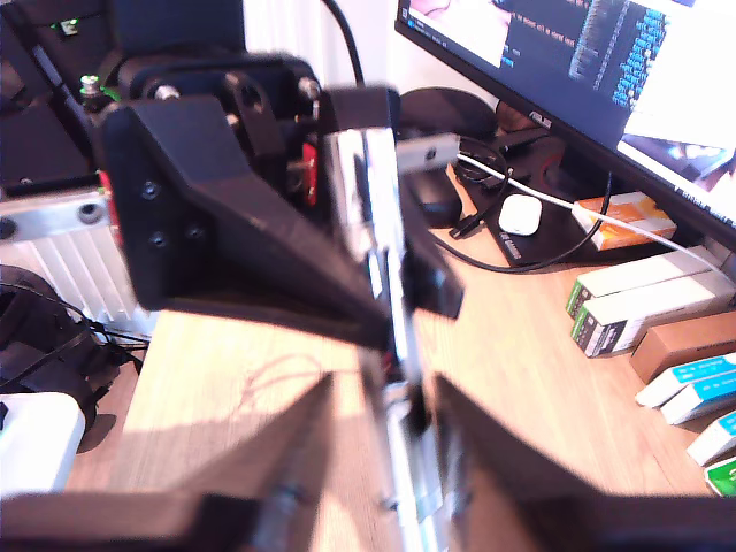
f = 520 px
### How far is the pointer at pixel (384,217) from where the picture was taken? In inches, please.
About 4.7 inches.

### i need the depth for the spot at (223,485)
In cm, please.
About 8.0 centimetres.

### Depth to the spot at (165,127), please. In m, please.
About 0.130 metres.

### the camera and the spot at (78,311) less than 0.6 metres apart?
No.

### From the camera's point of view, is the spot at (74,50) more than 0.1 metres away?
Yes.

